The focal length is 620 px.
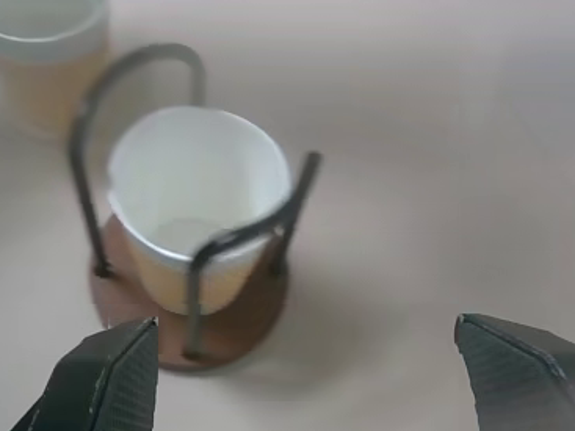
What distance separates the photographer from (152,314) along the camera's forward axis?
0.31 m

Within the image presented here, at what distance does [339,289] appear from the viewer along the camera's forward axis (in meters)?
0.34

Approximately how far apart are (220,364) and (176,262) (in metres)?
0.09

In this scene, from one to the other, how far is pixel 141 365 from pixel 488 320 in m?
0.05

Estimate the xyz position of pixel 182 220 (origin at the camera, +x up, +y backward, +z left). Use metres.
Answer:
(-0.003, -0.330, 0.056)

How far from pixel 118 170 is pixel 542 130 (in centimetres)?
30.1

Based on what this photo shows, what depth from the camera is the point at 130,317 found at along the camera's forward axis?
31.1 centimetres

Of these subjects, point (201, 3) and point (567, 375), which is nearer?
point (567, 375)

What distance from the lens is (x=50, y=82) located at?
1.044 ft

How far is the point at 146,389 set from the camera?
0.09 metres

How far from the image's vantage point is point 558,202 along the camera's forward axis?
0.41 meters

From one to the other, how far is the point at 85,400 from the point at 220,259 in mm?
174

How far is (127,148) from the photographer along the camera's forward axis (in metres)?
0.26

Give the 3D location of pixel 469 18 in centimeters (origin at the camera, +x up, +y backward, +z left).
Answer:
(14.2, -47.1, -13.1)

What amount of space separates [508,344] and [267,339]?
243 millimetres

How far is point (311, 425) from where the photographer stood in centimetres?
30.5

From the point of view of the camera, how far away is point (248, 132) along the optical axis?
0.878ft

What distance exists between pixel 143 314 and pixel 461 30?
0.31 m

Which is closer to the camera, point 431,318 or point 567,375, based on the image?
point 567,375

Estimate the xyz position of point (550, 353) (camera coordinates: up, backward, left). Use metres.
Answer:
(-0.018, -0.079, -0.034)
